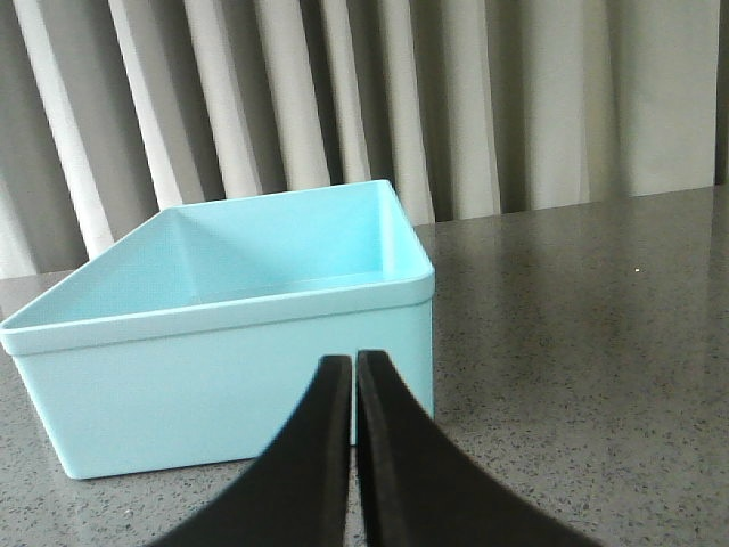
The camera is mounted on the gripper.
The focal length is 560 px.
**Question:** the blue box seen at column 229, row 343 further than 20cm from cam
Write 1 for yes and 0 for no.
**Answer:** 1

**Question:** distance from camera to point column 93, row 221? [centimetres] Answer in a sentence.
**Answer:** The range from the camera to point column 93, row 221 is 76.4cm.

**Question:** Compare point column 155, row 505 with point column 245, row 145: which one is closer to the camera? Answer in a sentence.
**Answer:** Out of point column 155, row 505 and point column 245, row 145, closest to the camera is point column 155, row 505.

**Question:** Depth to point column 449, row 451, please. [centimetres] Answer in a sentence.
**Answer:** The distance between the camera and point column 449, row 451 comes out to 7.7cm.

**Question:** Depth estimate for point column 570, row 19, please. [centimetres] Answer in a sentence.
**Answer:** Relative to the camera, point column 570, row 19 sits at a depth of 69.4cm.

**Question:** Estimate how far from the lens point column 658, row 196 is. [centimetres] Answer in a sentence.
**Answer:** Along the camera's viewing axis, point column 658, row 196 is 75.6cm out.

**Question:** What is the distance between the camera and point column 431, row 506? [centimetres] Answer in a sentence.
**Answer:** Point column 431, row 506 sits 6.4cm from the camera.

